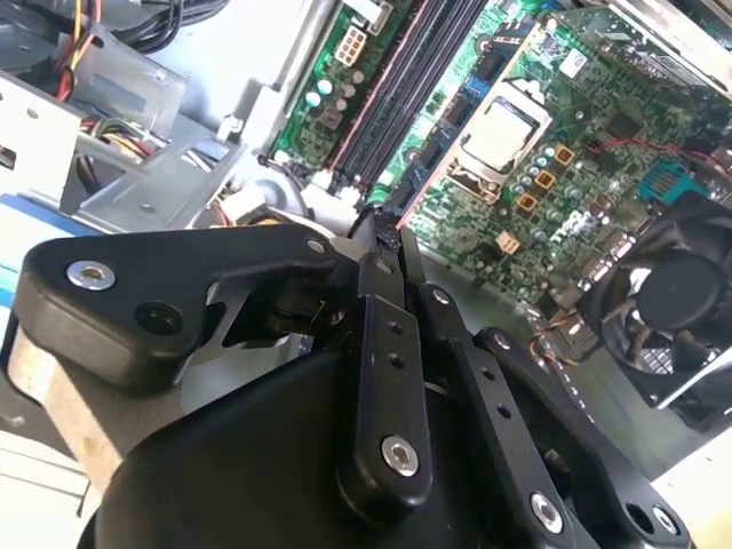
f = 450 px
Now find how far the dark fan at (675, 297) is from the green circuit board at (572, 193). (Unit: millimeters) Around 97 millimeters
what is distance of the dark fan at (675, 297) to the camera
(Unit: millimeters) Around 232 millimeters
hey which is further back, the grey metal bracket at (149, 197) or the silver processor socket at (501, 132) The silver processor socket
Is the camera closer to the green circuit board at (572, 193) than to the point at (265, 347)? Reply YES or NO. NO
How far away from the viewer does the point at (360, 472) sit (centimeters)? Around 6.0 centimeters
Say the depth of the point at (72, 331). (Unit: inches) Around 2.6 inches
